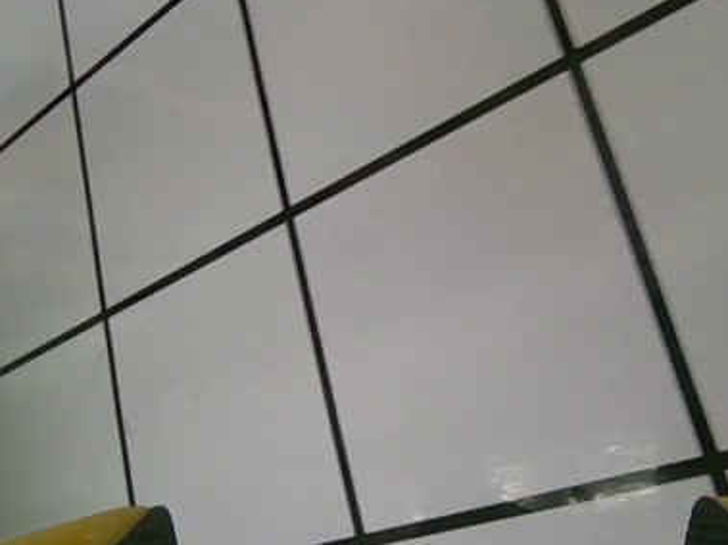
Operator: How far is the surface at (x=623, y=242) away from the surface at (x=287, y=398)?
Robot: 4.5 inches
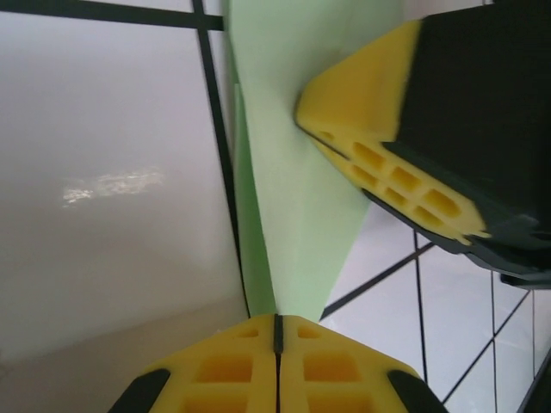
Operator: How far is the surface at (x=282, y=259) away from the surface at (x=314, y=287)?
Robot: 0.8 inches
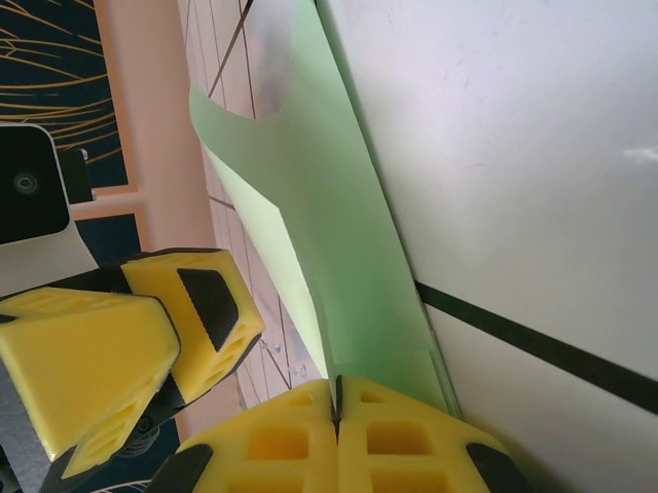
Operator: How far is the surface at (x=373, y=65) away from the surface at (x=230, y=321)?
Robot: 3.2 inches
